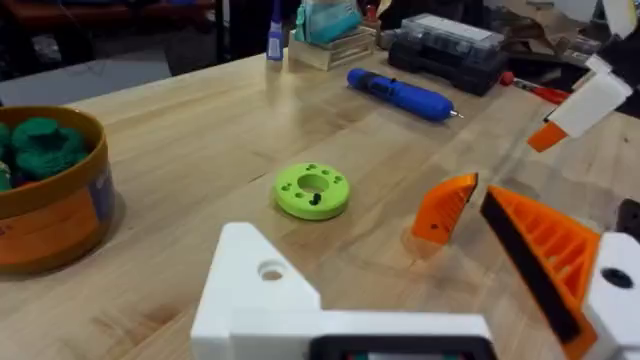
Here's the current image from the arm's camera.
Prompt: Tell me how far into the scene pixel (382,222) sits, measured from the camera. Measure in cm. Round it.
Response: 42

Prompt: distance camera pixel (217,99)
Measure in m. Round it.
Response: 0.62

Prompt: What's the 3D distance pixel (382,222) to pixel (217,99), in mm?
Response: 363

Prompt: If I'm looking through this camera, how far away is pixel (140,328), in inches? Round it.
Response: 11

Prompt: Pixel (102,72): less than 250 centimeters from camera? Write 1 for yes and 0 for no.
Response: 1

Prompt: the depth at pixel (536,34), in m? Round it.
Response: 1.48

